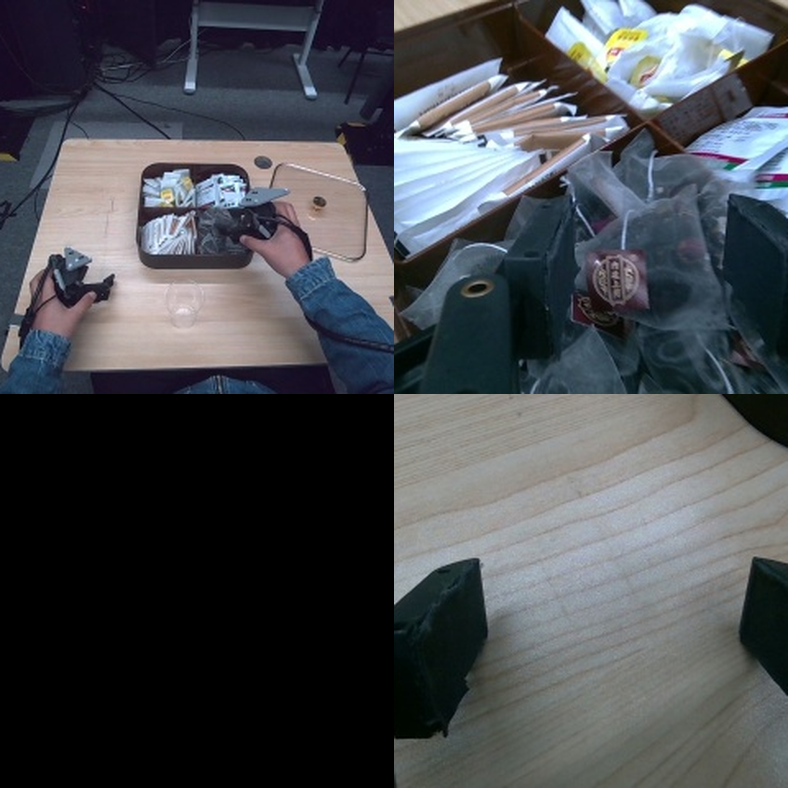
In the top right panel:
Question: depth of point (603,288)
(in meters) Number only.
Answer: 0.113

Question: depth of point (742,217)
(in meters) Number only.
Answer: 0.084

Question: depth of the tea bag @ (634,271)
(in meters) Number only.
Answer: 0.112

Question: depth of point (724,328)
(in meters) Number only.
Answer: 0.112

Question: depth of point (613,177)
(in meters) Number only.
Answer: 0.145

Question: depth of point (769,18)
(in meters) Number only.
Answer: 0.215

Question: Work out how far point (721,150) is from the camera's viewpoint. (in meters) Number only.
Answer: 0.178

